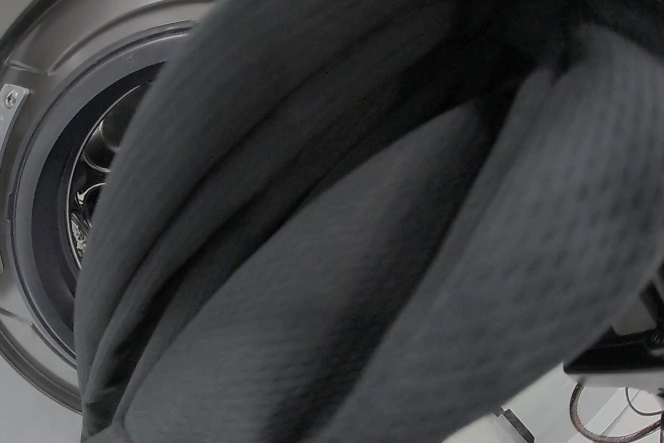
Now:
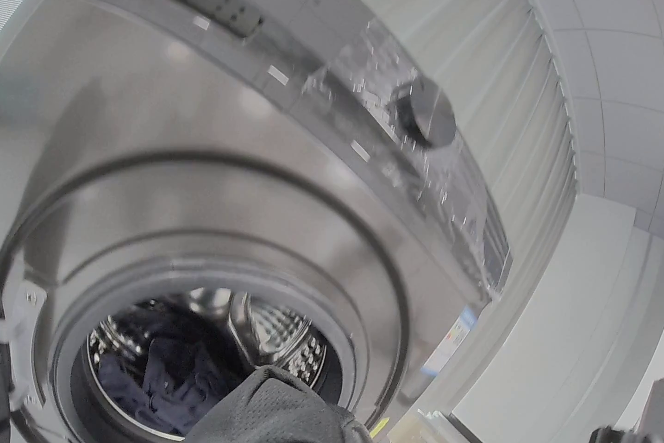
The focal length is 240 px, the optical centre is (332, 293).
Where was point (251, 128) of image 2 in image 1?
out of view
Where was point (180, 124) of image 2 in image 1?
out of view
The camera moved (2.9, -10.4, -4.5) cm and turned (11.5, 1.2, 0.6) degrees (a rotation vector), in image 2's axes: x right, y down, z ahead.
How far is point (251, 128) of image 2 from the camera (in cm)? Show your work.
Match in image 1: out of view, so can't triangulate
Depth ~ 12.2 cm
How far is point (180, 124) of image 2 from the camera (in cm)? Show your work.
Match in image 1: out of view, so can't triangulate
Depth ~ 10.5 cm
